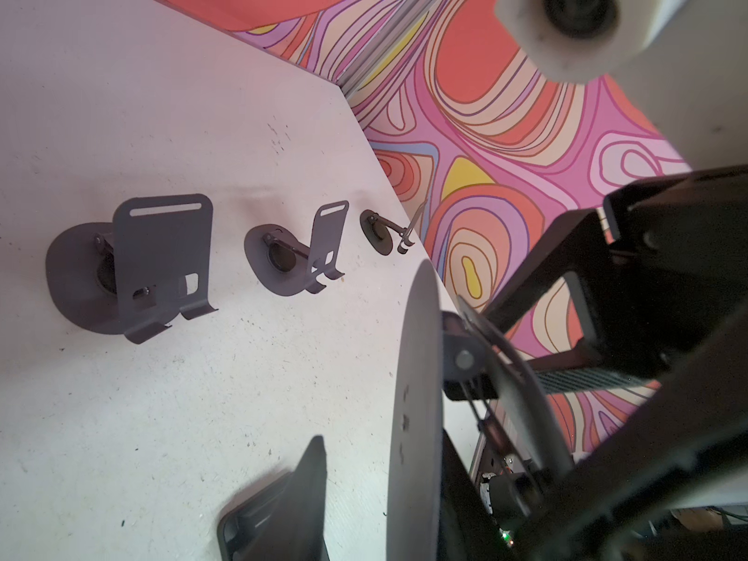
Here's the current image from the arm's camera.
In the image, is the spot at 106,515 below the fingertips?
yes
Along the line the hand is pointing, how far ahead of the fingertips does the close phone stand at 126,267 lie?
98 mm
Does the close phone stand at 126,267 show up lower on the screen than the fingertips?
no
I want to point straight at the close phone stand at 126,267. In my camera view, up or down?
up
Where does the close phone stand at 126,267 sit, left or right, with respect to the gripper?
left
